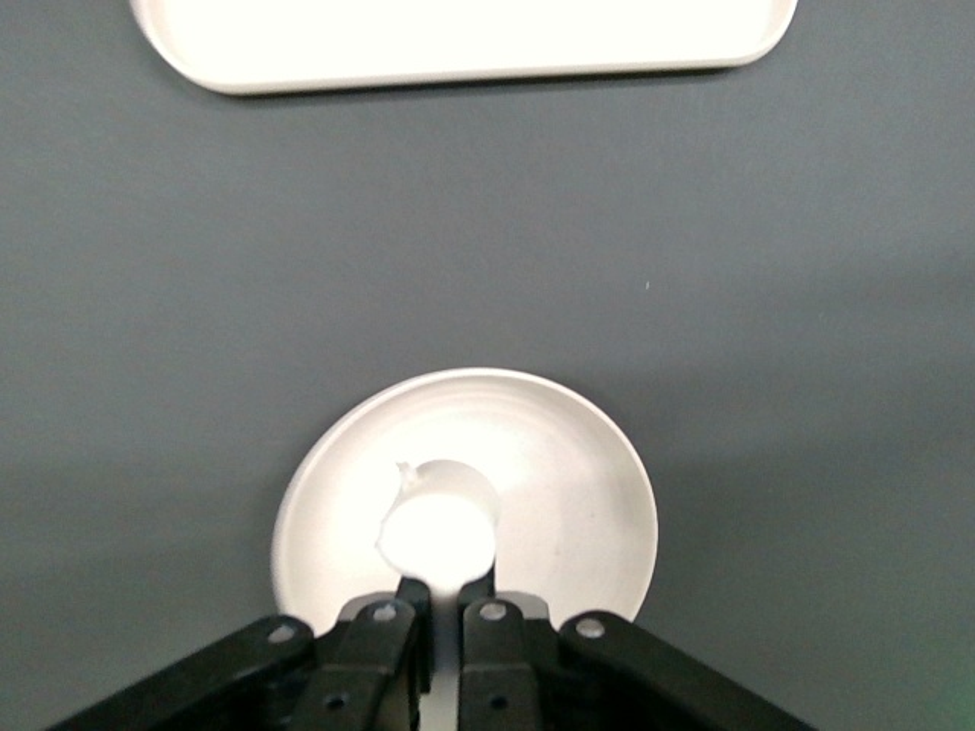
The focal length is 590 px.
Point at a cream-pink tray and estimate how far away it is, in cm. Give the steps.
Location: (457, 38)
Edge pixels: (154, 47), (773, 47)
Span in pixels = 773 − 154 = 619 px
True span ≈ 28.8 cm
Distance = focal length × true span ÷ span in pixels = 590 × 28.8 ÷ 619 = 27.5 cm
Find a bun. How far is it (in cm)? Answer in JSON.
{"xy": [439, 530], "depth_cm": 13.2}
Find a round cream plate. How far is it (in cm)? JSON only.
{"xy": [587, 488], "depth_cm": 31.5}
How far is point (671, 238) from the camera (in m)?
0.312
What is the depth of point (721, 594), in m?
0.357
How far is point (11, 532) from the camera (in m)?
0.293
